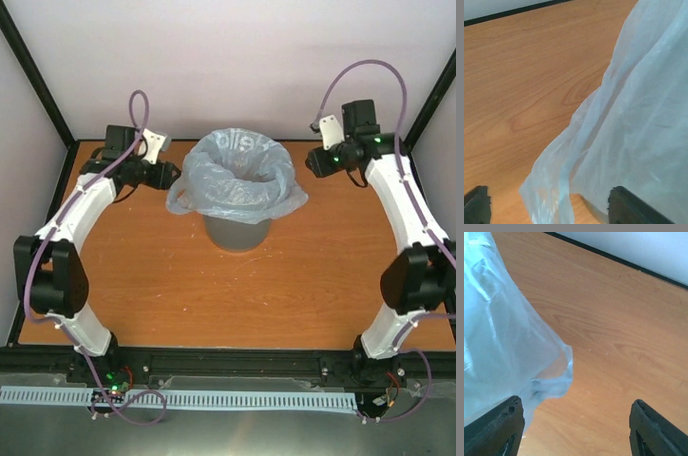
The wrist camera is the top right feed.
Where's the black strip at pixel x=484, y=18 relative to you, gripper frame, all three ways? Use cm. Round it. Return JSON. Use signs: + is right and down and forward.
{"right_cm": -12, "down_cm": -8, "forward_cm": 37}

